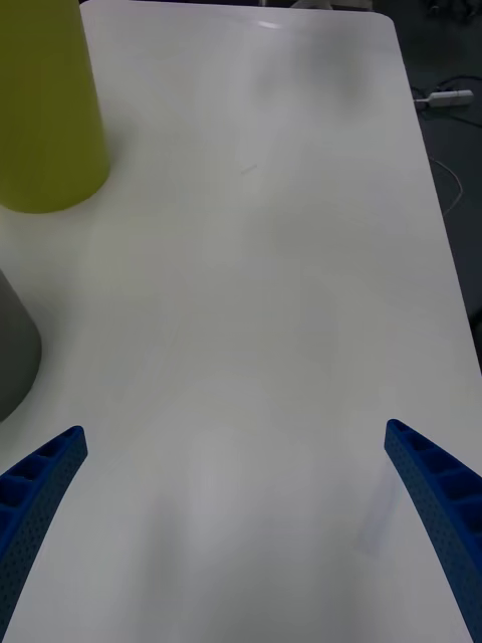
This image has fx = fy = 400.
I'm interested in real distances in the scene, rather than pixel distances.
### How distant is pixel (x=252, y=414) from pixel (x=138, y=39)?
That's roughly 70.0 centimeters.

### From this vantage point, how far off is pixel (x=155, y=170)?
52.2 centimeters from the camera.

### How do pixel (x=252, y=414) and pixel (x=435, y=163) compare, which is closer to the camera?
Pixel (x=252, y=414) is in front.

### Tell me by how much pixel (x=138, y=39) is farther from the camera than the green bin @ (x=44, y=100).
Roughly 31.9 centimeters.

